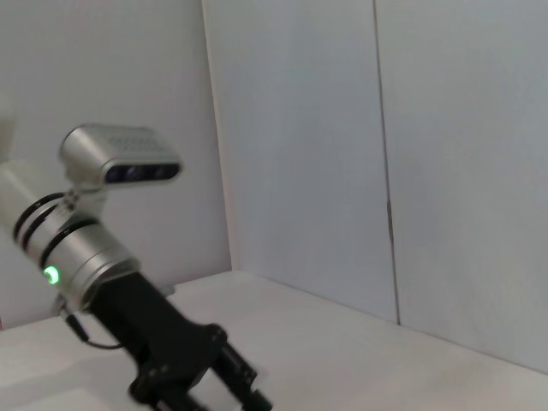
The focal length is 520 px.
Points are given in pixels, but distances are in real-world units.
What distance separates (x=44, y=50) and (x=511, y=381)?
70.7 centimetres

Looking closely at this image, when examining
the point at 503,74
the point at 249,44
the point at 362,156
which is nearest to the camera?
the point at 503,74

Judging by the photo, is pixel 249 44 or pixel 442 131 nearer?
pixel 442 131

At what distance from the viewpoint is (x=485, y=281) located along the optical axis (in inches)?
20.38

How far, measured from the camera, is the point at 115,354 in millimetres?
629

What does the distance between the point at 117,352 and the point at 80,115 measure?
353 mm

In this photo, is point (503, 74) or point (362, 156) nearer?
point (503, 74)

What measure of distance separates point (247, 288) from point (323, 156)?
26.6cm

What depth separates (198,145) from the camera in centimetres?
88.2

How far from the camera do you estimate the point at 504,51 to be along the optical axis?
0.453 meters

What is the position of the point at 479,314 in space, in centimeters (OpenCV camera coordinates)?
(20.3, 11.0, 53.2)

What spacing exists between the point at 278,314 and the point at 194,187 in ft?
0.964

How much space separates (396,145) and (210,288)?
415mm

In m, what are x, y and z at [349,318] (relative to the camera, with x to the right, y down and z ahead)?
(0.089, 0.142, 0.657)

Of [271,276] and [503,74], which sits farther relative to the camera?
[271,276]

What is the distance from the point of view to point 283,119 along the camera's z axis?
2.436 feet

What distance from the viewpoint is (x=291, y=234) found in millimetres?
779

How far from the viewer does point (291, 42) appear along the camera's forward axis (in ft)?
2.303

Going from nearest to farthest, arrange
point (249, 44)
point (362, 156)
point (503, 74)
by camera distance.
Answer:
point (503, 74), point (362, 156), point (249, 44)

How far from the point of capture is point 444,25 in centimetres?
50.8

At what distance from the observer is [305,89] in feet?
2.280

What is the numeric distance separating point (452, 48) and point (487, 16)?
4.5cm

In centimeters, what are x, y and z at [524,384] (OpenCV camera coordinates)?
(22.1, 16.0, 47.2)
